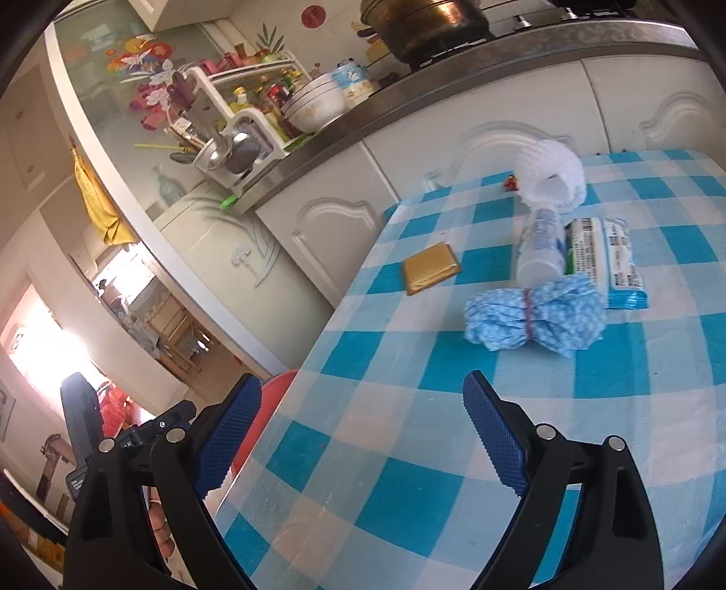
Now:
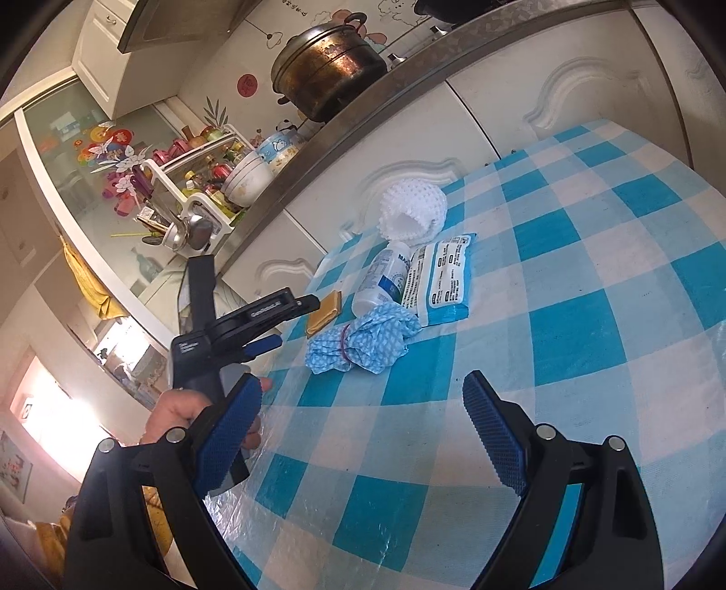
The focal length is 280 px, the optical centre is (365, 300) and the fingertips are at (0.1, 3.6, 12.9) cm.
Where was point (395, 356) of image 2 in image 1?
[594, 338]
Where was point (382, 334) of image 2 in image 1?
[583, 310]
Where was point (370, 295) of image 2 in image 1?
[550, 257]
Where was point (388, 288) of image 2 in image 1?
[563, 255]
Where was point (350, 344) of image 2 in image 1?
[543, 315]
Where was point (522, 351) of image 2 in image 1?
[701, 352]
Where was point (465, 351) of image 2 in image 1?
[656, 343]
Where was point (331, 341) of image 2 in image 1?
[511, 307]
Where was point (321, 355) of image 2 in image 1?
[493, 324]
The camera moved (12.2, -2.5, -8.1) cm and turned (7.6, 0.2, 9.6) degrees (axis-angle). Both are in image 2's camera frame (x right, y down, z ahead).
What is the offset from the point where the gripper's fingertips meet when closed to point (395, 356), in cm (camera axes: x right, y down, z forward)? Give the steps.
Match in image 1: (594, 338)
Lens distortion: too large to triangulate
Depth by eye ≈ 20.8 cm
Right of the camera = (x − centre x) × depth / focal length = (395 − 365) × 20.8 / 280 = 2.2 cm
Down from the camera = (y − centre y) × depth / focal length = (356 − 300) × 20.8 / 280 = 4.2 cm
From the fingertips = (right, down, depth) − fingertips = (2.2, 4.2, 20.8) − (0.1, 3.6, 12.9) = (2.1, 0.6, 7.9) cm
If I closed now, would that point be between the fingertips? no
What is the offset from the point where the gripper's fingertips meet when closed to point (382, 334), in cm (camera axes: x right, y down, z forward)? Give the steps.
Match in image 1: (583, 310)
Lens distortion: too large to triangulate
Depth by eye ≈ 21.7 cm
Right of the camera = (x − centre x) × depth / focal length = (382 − 365) × 21.7 / 280 = 1.3 cm
Down from the camera = (y − centre y) × depth / focal length = (334 − 300) × 21.7 / 280 = 2.6 cm
From the fingertips = (right, down, depth) − fingertips = (1.3, 2.6, 21.7) − (0.1, 3.6, 12.9) = (1.2, -1.0, 8.8) cm
If I closed now, would that point be between the fingertips? no
